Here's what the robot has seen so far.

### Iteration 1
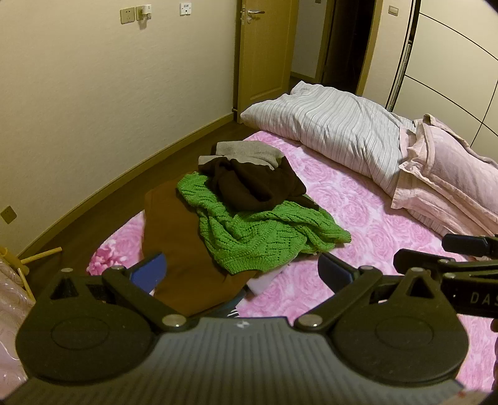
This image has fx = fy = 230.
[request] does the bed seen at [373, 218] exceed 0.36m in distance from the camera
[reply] yes
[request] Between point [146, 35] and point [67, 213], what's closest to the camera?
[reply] point [146, 35]
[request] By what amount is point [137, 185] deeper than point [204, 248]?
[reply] 1.052m
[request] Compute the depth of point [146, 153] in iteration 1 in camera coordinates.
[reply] 1.561m
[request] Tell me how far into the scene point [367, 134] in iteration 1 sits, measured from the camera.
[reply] 0.740m

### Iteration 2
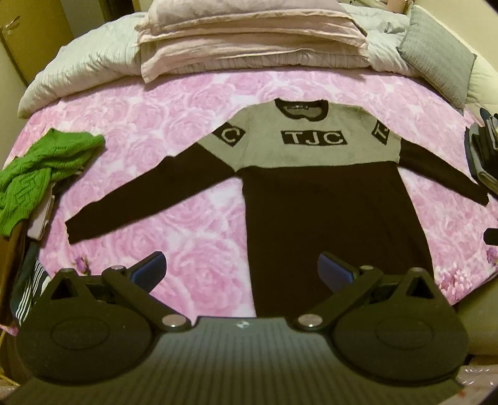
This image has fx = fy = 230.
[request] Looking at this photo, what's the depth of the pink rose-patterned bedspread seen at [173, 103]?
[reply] 0.610m

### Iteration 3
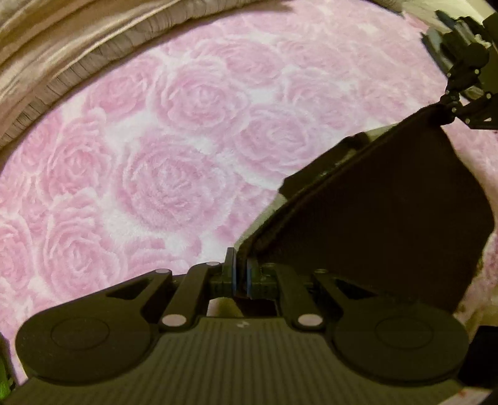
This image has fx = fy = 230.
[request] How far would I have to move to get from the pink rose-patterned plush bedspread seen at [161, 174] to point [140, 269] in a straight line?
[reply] 0.109m
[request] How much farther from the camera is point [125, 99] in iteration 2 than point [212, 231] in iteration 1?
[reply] 0.097m
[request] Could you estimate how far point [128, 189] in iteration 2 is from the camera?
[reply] 0.470m
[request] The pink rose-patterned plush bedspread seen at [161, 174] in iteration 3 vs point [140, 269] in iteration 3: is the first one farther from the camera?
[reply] yes
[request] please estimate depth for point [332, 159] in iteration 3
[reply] 0.268m
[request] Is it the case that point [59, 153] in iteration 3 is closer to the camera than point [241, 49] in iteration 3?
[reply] yes
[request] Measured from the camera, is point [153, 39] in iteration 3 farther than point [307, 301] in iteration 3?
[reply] yes
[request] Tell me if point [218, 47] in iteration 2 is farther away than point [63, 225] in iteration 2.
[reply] yes
